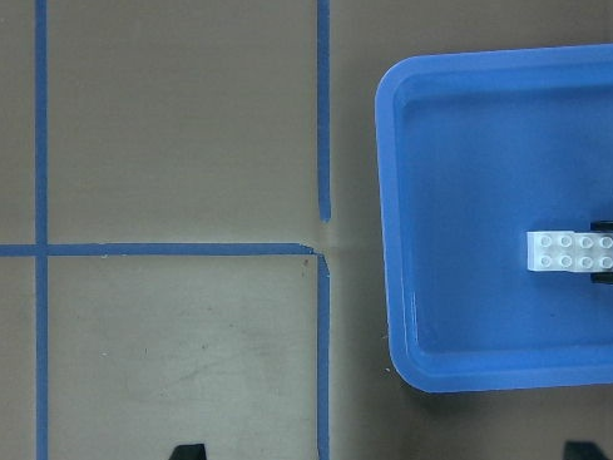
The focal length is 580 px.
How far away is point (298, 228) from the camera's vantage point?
19.37 inches

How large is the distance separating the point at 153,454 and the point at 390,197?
0.295m

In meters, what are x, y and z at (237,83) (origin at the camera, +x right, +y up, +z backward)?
(-0.058, 0.124, -0.497)

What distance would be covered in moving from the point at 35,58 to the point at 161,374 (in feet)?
0.947

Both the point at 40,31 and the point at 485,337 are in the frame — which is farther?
the point at 40,31

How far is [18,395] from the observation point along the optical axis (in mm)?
509

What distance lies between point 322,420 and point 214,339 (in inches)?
4.50

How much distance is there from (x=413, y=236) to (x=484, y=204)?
6.5 cm

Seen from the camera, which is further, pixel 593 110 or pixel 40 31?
pixel 40 31

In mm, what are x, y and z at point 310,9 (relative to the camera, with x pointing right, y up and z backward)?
(3, 186, -493)

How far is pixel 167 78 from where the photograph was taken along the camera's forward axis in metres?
0.502

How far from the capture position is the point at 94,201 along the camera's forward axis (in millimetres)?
506

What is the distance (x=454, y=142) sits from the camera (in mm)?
481

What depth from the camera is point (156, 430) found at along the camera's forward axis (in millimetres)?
500

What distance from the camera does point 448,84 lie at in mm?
472

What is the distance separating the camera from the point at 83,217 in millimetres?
506

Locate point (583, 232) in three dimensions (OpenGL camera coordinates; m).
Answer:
(0.231, -0.002, -0.472)

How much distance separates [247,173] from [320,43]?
12.6 centimetres

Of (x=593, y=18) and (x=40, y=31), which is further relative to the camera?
(x=40, y=31)

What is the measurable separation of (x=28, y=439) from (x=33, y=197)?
8.14 inches

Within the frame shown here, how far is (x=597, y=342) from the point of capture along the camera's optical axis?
470 millimetres
